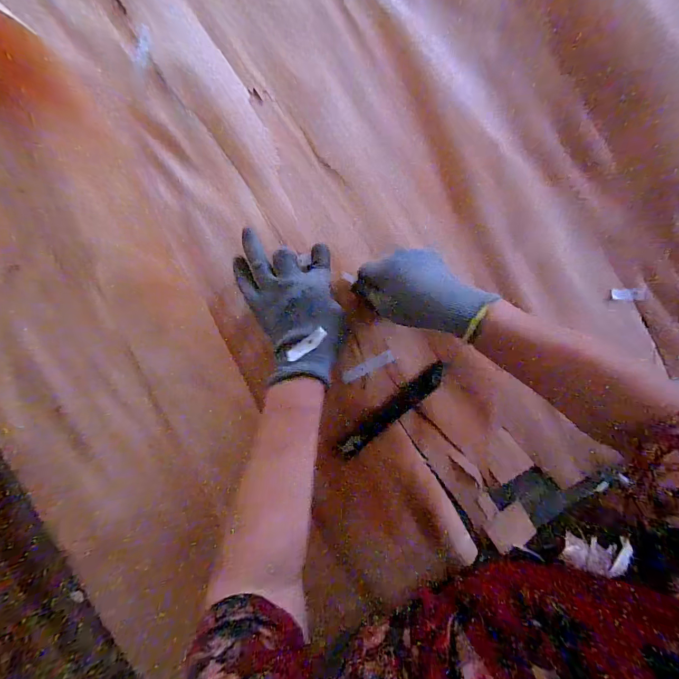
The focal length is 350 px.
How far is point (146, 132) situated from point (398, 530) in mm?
534

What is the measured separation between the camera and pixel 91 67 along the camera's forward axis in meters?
0.402

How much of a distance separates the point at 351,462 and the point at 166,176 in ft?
1.277

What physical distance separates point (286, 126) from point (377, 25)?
161 mm

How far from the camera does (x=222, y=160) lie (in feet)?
1.344

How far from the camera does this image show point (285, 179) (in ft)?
1.351

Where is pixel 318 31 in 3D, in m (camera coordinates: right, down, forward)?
(-0.023, -0.358, 0.412)

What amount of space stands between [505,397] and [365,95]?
396 mm

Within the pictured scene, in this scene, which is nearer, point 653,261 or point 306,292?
point 306,292

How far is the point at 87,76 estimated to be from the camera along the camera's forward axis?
0.400 m

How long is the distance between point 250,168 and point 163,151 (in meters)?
0.098

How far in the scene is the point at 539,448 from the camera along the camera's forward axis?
409 mm

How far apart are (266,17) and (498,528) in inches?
26.29

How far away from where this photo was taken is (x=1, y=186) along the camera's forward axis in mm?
423

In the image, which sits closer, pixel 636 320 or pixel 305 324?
pixel 305 324

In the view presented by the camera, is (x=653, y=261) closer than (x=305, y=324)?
No

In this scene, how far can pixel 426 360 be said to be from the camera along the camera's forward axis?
406mm

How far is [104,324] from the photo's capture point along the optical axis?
44.1 cm

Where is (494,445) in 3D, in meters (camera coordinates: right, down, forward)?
(0.193, 0.132, 0.418)

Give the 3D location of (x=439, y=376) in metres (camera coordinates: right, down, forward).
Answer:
(0.121, 0.046, 0.410)

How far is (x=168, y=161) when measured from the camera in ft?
1.339
